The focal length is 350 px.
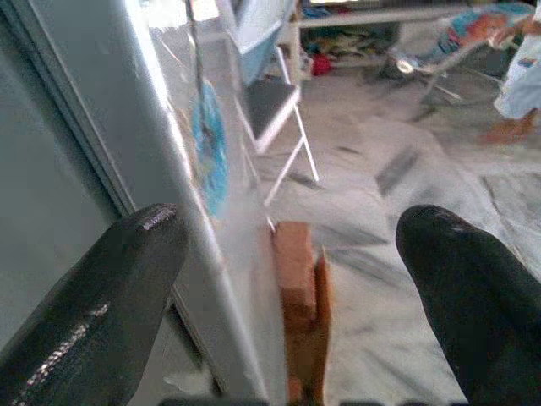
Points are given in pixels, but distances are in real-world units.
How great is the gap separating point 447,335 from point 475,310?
0.014m

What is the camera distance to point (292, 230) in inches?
33.59

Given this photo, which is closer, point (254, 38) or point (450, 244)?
point (450, 244)

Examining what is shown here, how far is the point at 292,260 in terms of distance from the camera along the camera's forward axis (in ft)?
2.590

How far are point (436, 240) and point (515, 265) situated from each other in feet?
0.060

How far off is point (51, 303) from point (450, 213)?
9.1cm

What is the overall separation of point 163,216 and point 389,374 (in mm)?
834

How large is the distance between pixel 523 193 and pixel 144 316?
4.482ft

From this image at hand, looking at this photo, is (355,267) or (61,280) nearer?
(61,280)

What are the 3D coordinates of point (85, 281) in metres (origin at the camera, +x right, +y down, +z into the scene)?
(-0.035, 0.014, 0.064)

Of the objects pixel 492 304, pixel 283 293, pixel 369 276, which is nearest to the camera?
pixel 492 304

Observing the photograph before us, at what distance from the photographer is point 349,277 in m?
0.953

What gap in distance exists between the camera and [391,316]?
0.863 metres

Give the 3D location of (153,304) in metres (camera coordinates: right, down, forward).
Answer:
(-0.028, 0.024, 0.080)

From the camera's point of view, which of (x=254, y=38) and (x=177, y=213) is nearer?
(x=177, y=213)

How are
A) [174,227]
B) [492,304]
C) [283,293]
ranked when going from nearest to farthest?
[492,304] < [174,227] < [283,293]

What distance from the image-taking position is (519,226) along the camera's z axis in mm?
1030

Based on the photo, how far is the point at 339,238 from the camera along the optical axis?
105.4 cm

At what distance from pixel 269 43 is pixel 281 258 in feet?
1.958

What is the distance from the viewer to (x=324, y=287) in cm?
86.2

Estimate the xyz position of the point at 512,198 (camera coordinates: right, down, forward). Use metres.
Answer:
(0.787, -0.018, 1.121)

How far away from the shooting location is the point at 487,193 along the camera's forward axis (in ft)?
3.767

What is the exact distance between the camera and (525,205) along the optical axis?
1.093 m
